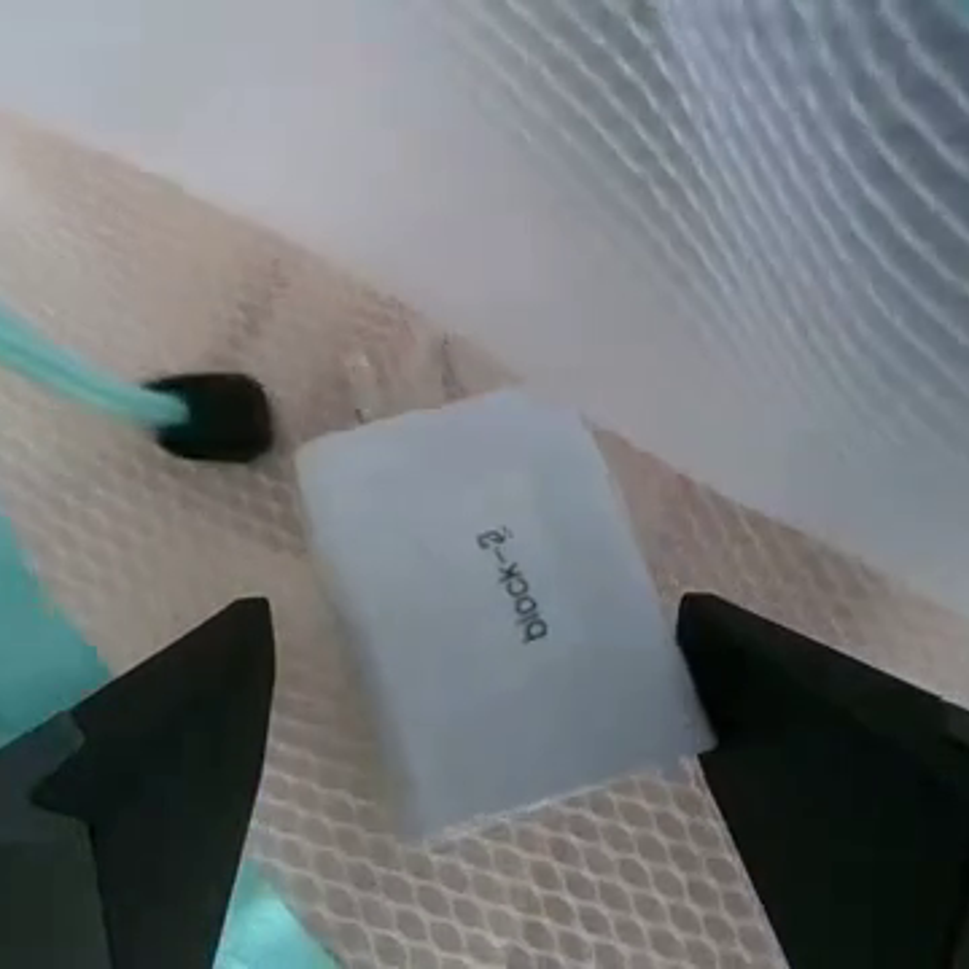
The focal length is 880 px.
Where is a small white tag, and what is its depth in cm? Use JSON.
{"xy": [507, 606], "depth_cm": 10.0}
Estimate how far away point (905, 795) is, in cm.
6.6
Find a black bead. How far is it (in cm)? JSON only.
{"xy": [213, 413], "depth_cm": 12.1}
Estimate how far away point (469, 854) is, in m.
0.105
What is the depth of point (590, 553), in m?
0.102
